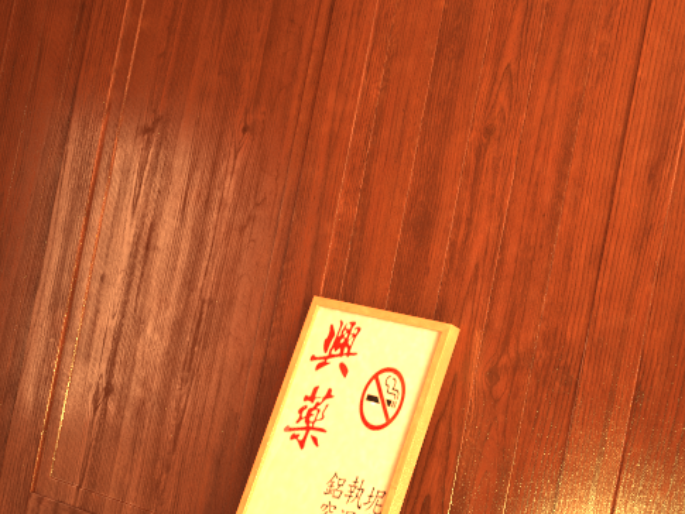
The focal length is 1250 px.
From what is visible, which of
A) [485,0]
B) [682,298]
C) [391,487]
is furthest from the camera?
[485,0]

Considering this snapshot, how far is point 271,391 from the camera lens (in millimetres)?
2978

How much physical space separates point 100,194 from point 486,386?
4.17 feet

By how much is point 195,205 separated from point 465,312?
841 millimetres

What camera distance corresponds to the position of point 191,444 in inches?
123

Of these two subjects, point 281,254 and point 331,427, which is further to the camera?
point 281,254

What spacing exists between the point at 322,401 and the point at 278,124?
712mm

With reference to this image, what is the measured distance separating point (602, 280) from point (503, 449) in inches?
16.5

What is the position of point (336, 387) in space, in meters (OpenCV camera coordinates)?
(-0.01, 0.29, 2.79)

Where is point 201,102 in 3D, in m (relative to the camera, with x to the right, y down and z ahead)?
(-0.35, -0.39, 3.24)

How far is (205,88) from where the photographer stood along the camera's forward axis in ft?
10.6

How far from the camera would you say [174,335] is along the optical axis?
3.19m

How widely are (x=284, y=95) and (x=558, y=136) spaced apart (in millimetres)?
760

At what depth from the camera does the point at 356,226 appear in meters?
2.91

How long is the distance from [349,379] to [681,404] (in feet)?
2.46

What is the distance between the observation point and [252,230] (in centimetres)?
309

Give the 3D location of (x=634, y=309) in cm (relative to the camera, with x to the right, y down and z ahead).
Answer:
(59, 11, 248)

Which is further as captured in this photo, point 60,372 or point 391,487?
point 60,372

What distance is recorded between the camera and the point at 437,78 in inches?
111

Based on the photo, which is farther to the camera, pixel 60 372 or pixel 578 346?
pixel 60 372

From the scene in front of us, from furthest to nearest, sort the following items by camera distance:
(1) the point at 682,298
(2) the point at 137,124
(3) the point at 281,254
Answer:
1. (2) the point at 137,124
2. (3) the point at 281,254
3. (1) the point at 682,298

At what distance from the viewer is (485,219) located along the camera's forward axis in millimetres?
2711

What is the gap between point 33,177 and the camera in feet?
11.6
